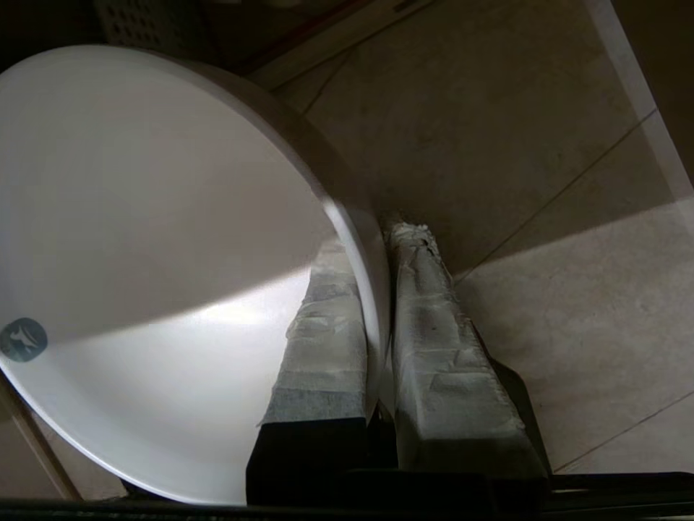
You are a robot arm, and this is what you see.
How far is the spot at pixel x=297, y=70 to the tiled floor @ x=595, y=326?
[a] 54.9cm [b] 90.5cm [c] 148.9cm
[a] 54.9cm
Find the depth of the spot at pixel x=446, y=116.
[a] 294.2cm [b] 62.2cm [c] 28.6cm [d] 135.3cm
[b] 62.2cm
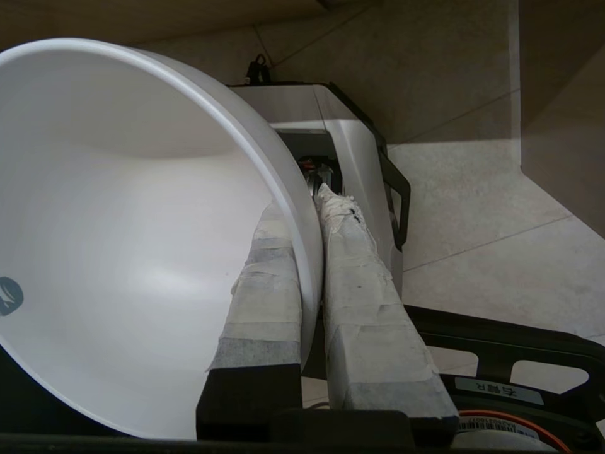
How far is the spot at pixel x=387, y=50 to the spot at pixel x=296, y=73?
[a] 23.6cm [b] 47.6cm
[a] 23.6cm
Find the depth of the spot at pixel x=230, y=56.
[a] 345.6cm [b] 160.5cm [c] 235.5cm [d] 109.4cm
[d] 109.4cm
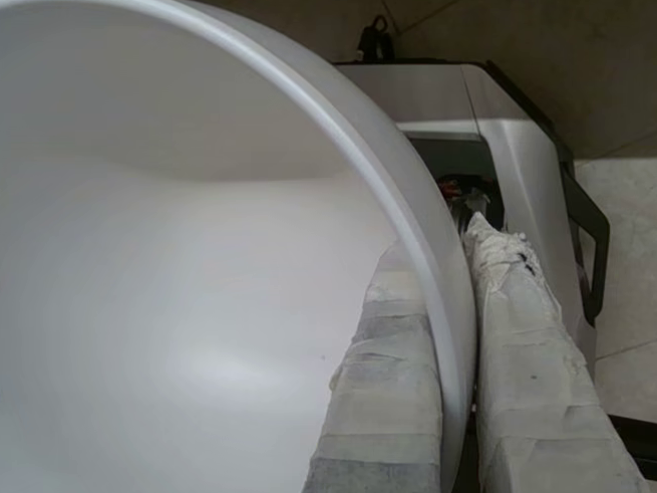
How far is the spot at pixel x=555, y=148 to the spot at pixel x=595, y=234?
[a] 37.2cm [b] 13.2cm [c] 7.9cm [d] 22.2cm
[b] 13.2cm
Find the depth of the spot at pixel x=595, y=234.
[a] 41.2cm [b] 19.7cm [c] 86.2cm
[c] 86.2cm
